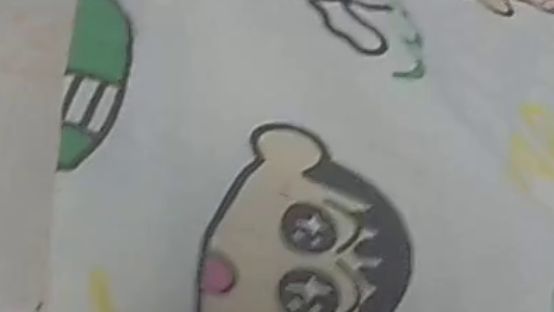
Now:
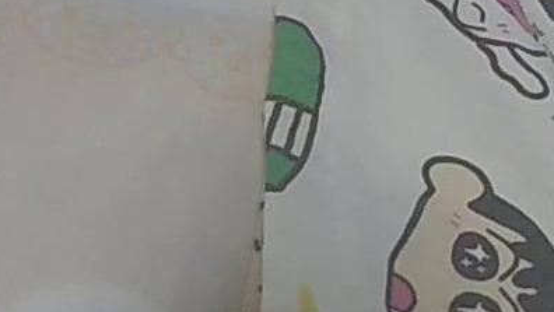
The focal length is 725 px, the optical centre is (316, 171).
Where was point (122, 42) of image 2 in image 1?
out of view
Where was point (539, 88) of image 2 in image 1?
[377, 45]
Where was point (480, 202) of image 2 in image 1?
[316, 169]
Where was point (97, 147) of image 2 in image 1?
out of view
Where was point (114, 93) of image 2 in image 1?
out of view
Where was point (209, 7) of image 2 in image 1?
out of view
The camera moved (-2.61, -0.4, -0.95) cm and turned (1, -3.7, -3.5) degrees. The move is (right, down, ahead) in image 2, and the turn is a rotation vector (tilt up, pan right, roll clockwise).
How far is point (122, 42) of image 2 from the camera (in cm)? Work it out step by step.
In image 1: out of view, so can't triangulate
Estimated depth: about 13.6 cm
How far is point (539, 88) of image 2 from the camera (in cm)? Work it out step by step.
In image 1: (377, 45)
Lens distortion: too large to triangulate
Estimated depth: about 16.4 cm
